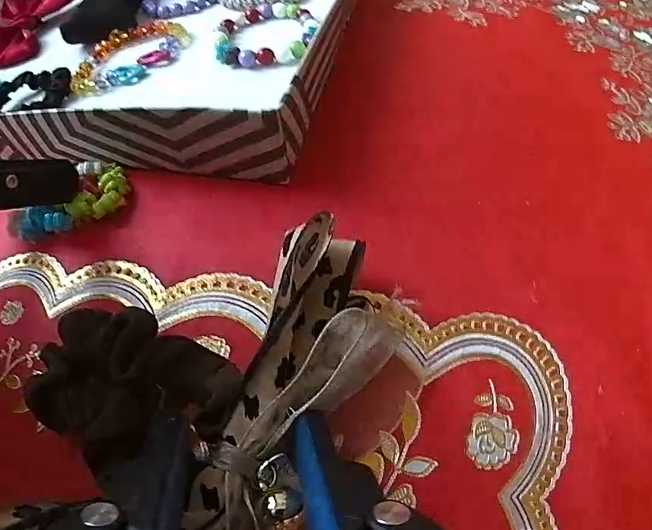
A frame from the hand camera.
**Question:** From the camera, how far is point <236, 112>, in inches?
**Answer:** 6.1

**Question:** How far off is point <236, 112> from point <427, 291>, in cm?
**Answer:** 8.8

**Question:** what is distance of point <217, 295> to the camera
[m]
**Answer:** 0.158

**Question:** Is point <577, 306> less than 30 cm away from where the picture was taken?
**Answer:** yes

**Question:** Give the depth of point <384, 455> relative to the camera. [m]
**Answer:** 0.126

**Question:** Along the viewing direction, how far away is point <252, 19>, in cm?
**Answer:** 26.2

